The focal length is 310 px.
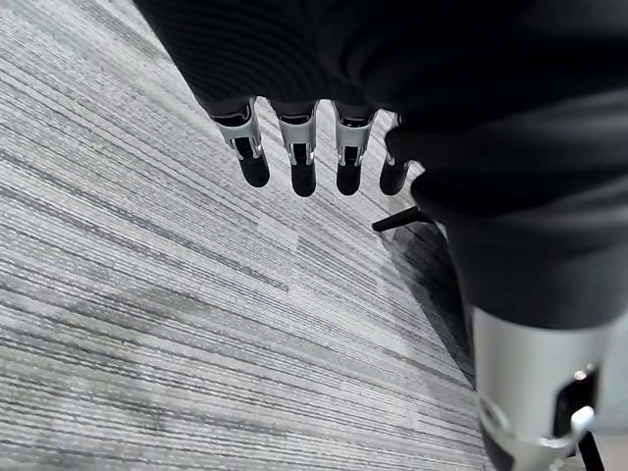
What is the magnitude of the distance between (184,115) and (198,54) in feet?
1.344

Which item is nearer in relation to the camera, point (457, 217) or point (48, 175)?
point (457, 217)

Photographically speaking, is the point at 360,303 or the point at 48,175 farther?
the point at 360,303

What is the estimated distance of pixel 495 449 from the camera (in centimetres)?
8.4

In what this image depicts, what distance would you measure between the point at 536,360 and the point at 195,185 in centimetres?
39.9

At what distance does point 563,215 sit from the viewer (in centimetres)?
5.1

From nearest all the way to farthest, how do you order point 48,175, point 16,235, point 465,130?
point 465,130, point 16,235, point 48,175

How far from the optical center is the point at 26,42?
12.66 inches

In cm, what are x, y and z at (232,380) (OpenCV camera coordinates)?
(-9.3, 13.3, 32.3)

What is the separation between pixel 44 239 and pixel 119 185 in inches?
3.50

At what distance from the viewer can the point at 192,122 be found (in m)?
0.432

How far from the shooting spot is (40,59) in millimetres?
325

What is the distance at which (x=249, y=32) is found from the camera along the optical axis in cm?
6.8

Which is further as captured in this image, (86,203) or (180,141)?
(180,141)

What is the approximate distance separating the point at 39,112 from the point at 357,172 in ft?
1.107

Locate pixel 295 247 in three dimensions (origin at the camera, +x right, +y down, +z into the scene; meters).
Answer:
(-0.038, -0.009, 0.469)

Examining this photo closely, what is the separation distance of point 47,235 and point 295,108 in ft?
0.884

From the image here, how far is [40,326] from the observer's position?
0.794ft

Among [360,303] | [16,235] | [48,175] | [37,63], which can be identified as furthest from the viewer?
[360,303]

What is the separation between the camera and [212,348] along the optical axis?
0.322 meters

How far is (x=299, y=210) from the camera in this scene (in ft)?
1.691

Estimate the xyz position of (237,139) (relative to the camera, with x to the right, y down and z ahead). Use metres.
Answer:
(-0.038, -0.052, 0.140)

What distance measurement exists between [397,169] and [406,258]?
1.851 ft
